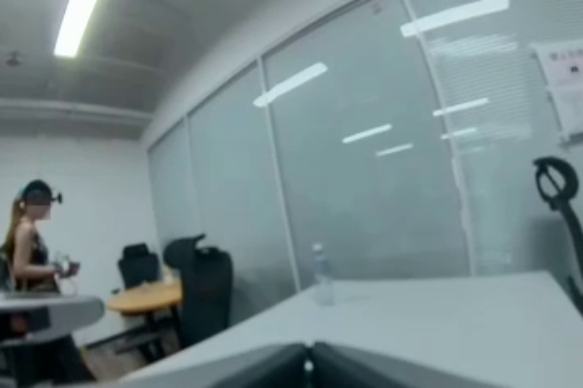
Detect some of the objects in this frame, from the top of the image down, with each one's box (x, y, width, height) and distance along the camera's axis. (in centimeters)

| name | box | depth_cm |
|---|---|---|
| black office chair | [165, 235, 69, 112] | 104.9 |
| clear plastic bottle | [312, 243, 23, 62] | 89.0 |
| black office chair | [118, 251, 42, 38] | 271.2 |
| round wooden table | [106, 280, 77, 35] | 148.6 |

